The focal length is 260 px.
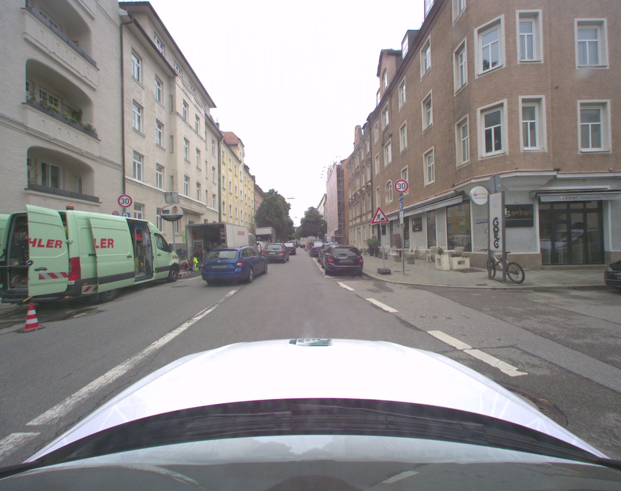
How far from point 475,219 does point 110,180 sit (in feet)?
66.3

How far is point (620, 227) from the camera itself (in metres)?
10.8

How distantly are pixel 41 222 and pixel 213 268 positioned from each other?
14.6 feet

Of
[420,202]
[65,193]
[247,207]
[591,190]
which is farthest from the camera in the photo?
[247,207]

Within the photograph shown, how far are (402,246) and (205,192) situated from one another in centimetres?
2368

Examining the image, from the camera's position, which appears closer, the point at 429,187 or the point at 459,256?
the point at 459,256

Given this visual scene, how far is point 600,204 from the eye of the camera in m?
11.0

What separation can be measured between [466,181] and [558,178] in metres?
3.30

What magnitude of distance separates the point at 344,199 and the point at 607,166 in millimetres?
37389

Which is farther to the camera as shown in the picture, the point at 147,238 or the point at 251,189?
the point at 251,189

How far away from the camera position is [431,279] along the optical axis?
9.74 meters

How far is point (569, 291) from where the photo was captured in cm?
741

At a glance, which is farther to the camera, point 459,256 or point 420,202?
point 420,202

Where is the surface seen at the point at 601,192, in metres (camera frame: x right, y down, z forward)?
(11.55, -2.10, 10.44)

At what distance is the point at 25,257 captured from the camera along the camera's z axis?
6.59 m

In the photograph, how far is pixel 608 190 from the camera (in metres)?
10.7

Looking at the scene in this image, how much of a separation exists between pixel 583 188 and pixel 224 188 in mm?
36703

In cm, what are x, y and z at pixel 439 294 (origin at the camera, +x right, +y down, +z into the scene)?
(362, 137, 741)

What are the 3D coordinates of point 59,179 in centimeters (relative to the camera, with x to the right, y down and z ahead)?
(-1355, -350, 1378)

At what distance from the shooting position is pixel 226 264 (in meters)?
9.13

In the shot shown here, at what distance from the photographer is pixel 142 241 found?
9.75 metres

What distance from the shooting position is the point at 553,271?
10.2 meters

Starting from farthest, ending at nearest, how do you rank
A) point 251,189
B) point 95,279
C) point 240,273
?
point 251,189 > point 240,273 > point 95,279
